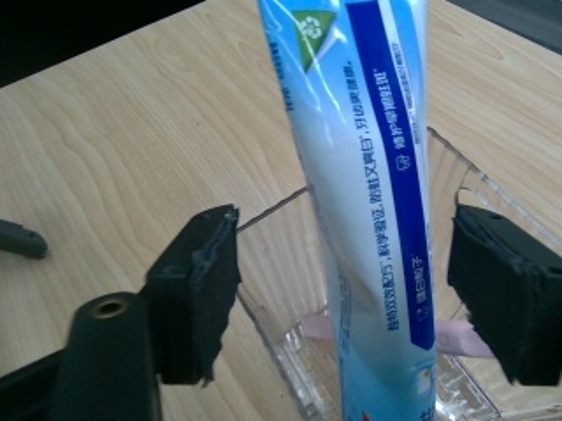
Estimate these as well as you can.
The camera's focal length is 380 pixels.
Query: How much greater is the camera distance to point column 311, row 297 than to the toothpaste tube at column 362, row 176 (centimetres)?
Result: 10.1 centimeters
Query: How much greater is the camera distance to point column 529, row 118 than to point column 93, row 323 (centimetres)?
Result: 21.7 centimeters
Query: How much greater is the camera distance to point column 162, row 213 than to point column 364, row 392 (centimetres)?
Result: 14.9 centimeters
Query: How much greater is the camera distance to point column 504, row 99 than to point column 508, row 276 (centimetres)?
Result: 22.5 centimeters
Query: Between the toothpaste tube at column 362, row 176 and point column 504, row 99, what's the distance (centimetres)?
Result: 26.0 centimeters
